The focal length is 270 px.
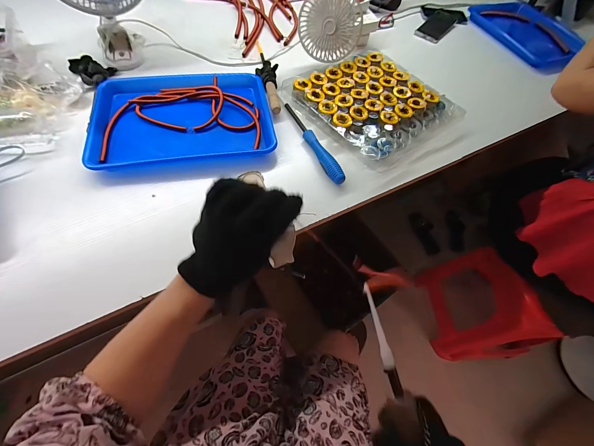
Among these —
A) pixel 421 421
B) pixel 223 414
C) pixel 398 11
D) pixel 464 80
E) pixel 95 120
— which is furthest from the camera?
pixel 398 11

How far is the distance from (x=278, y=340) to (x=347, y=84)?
60.2cm

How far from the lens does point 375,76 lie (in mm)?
640

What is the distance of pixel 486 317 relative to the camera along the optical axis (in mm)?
890

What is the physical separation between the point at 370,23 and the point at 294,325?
895 mm

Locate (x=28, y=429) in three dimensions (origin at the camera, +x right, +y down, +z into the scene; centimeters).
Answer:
(-22.6, 17.4, 23.0)

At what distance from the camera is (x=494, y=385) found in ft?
3.495

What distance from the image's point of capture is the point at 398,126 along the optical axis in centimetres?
58.0

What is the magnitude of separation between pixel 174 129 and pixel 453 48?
811mm

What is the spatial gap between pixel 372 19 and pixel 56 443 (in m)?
0.955

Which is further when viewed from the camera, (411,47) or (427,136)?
(411,47)

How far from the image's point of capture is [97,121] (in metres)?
0.526

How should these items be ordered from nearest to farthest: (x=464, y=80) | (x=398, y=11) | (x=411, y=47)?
(x=464, y=80) < (x=411, y=47) < (x=398, y=11)

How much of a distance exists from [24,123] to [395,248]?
140.5 centimetres

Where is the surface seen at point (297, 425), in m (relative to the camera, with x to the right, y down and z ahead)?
(0.000, 0.383, 0.518)

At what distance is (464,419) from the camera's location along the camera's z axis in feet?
3.567

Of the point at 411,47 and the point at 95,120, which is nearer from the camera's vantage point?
the point at 95,120

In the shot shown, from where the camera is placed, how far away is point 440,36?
0.825m

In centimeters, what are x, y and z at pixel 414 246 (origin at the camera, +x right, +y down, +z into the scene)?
(59.9, 11.8, 139.5)

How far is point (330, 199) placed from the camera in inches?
19.84

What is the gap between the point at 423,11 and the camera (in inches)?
35.49

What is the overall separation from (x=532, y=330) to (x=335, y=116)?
2.777 feet
